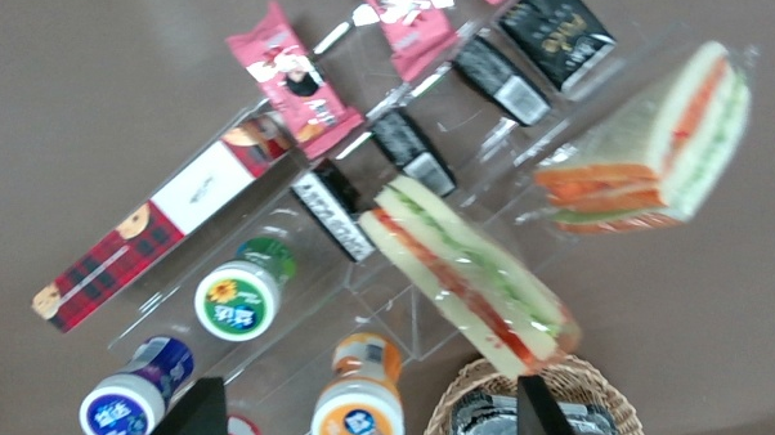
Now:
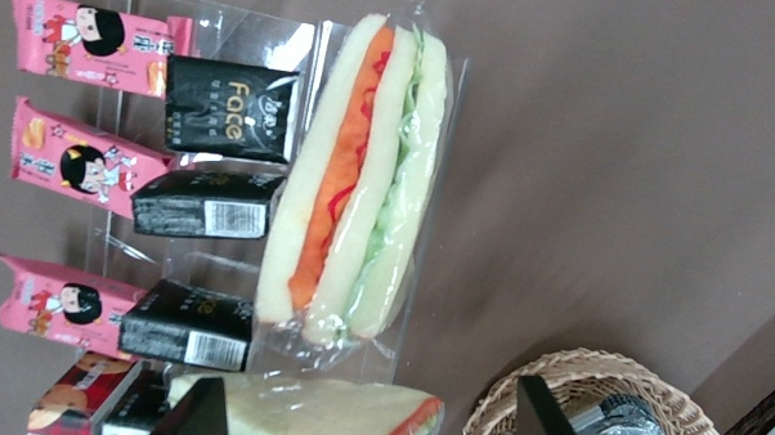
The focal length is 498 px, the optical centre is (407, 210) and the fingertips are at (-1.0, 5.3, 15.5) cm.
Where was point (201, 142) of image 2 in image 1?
[523, 35]
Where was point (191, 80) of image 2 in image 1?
out of view
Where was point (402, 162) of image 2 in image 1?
[718, 142]
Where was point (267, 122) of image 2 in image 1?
[573, 56]
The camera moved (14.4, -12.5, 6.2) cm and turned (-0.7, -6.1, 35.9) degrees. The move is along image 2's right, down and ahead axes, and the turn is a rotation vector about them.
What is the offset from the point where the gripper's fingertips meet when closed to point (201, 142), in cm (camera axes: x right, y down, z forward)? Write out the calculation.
In image 1: (523, 35)
Lens distortion: small
Corrected for the turn = (523, 35) rotated by (0.7, 6.1, -35.9) degrees = (446, -27)
Shift in x = 446 - 201 = 245 px
Pixels from centre = 446 - 407 = 39 px
Depth = (focal length * move right - pixels from centre * move ahead) / shift = (498 * 14.4 - 39 * 6.2) / 245 = (7171.2 - 241.8) / 245 = 6929.4 / 245 = 28.3 cm
Right of the camera = (x - centre x) * depth / focal length = (201 - 407) * 28.3 / 498 = -11.7 cm
Down from the camera = (y - centre y) * depth / focal length = (142 - 210) * 28.3 / 498 = -3.9 cm
Offset = (right, down, depth) - fingertips = (-11.7, -3.9, 28.3) - (-1.0, 5.3, 15.5) = (-10.7, -9.2, 12.8) cm
Would the fingertips close on that exact spot? no
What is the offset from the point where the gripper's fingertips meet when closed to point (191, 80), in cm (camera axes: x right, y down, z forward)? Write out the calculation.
In image 1: out of view, so can't triangulate
Depth by eye ≈ 27.1 cm
Right of the camera ≈ -11.9 cm
Down from the camera ≈ -7.2 cm
Offset = (right, down, depth) - fingertips = (-11.9, -7.2, 27.1) - (-1.0, 5.3, 15.5) = (-10.9, -12.5, 11.6) cm
Would the fingertips close on that exact spot? no
